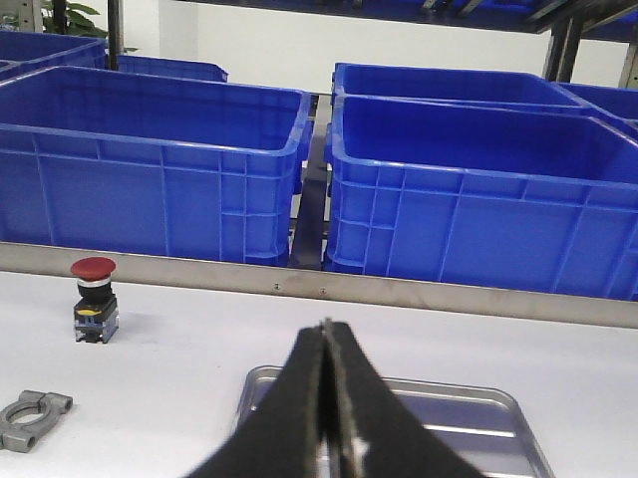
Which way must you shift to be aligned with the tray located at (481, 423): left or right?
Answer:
Right, that's it.
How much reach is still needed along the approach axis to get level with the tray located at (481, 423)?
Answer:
22.6 centimetres or so.
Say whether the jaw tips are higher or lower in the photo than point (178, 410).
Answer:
The jaw tips are higher in the photo.
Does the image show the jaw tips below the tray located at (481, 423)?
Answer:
No.
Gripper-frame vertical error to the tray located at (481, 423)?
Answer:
You'd move 22.2 centimetres down.
